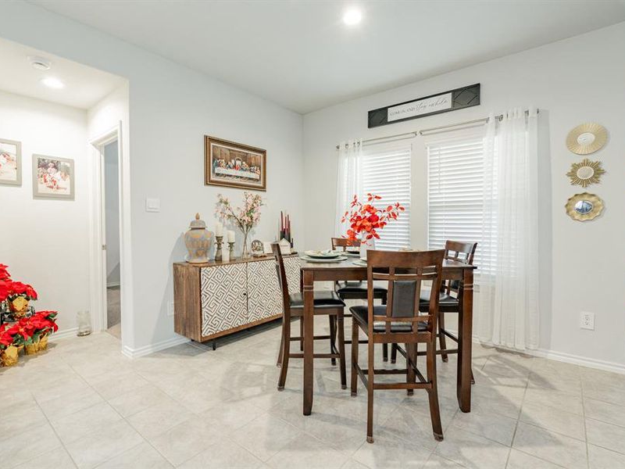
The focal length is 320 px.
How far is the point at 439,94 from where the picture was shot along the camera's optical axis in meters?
3.48

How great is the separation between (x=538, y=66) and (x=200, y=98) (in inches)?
127

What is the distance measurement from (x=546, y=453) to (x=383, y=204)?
274 cm

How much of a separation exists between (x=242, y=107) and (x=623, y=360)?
4304 mm

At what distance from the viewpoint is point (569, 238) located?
285cm

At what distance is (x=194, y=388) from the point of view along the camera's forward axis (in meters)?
2.29

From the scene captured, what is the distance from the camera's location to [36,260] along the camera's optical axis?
10.2ft

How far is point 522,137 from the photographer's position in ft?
9.83

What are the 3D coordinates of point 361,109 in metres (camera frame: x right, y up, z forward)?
(0.61, 1.58, 4.10)

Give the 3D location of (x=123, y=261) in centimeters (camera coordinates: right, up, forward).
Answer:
(-176, -25, 292)

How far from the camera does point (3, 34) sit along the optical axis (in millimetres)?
2131

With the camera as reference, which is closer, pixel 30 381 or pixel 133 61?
pixel 30 381

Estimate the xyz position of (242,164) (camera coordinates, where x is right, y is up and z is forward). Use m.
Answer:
(-0.84, 0.83, 3.79)

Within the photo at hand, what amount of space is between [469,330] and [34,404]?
112 inches

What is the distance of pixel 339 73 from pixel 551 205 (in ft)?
7.85

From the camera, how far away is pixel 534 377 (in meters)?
2.53

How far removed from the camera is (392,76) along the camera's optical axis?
3527 millimetres

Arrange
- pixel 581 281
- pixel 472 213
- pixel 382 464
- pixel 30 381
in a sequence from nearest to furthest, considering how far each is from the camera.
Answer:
pixel 382 464
pixel 30 381
pixel 581 281
pixel 472 213

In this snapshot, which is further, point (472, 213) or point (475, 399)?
point (472, 213)

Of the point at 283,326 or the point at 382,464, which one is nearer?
the point at 382,464

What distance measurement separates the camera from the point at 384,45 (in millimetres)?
2902

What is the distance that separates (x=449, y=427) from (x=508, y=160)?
7.80 feet

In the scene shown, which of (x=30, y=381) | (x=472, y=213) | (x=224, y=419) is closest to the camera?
(x=224, y=419)
